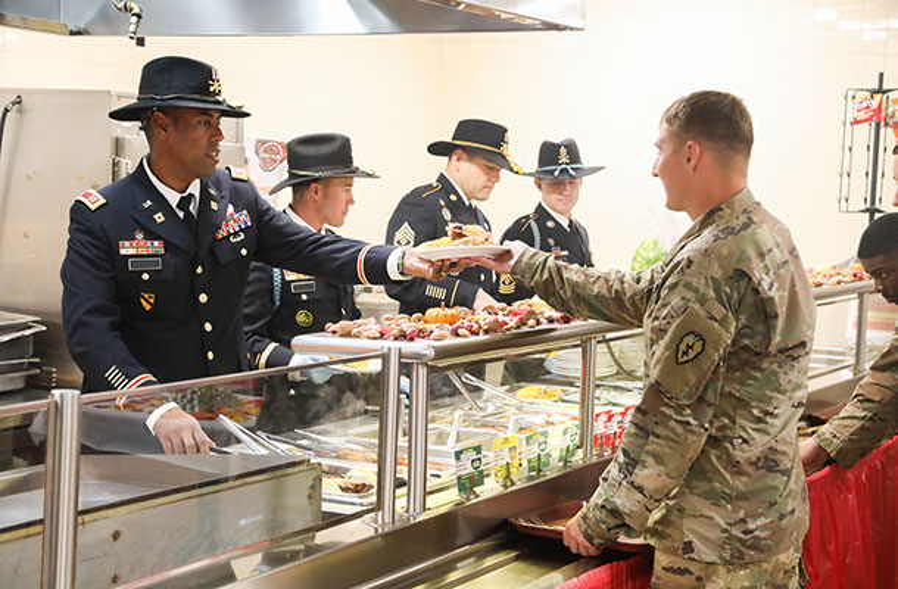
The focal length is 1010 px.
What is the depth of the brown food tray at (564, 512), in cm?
241.4
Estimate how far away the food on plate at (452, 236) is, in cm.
266.6
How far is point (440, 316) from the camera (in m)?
2.543
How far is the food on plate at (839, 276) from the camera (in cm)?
428.5
